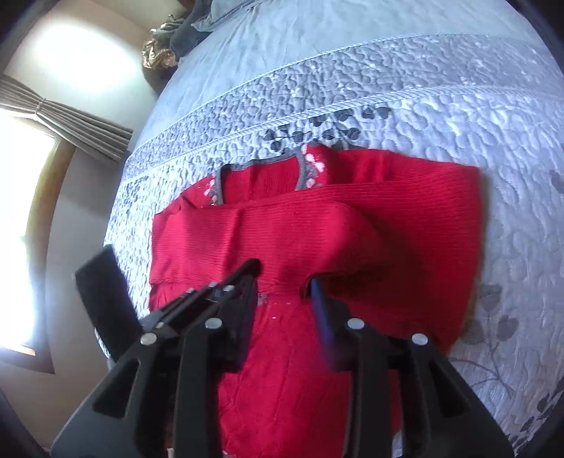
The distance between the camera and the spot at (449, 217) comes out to 13.5 centimeters.
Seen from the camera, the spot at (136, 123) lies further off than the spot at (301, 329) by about 95.9 centimeters.
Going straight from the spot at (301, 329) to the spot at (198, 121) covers 49.4 centimeters.
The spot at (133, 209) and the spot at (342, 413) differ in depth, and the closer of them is the spot at (342, 413).
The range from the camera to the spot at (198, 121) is 44.7 centimeters.
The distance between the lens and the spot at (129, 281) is 42.7 centimeters.
